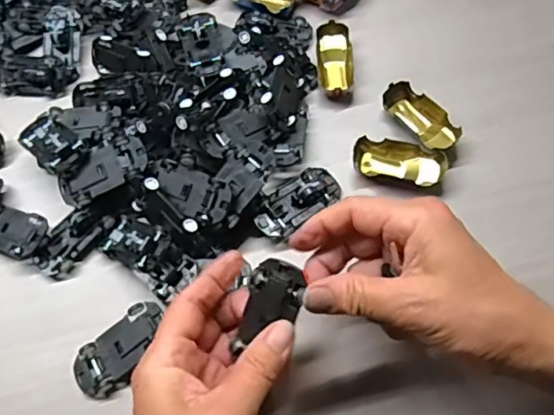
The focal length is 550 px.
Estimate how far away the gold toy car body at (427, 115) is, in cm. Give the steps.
Edges: (388, 86), (454, 146)
Physical size ≈ 6.7 cm
Size in the image = √((454 - 388)² + (146 - 86)²) = 89 px
Depth = focal length × physical size / size in the image = 550 × 6.7 / 89 = 41.4 cm
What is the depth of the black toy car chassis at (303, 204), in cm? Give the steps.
Edges: (258, 231), (332, 175)
Physical size ≈ 6.5 cm
Size in the image = √((332 - 258)² + (231 - 175)²) = 93 px
Depth = focal length × physical size / size in the image = 550 × 6.5 / 93 = 38.4 cm
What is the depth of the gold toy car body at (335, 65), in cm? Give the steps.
Edges: (332, 20), (338, 100)
Physical size ≈ 6.5 cm
Size in the image = √((338 - 332)² + (100 - 20)²) = 80 px
Depth = focal length × physical size / size in the image = 550 × 6.5 / 80 = 44.7 cm
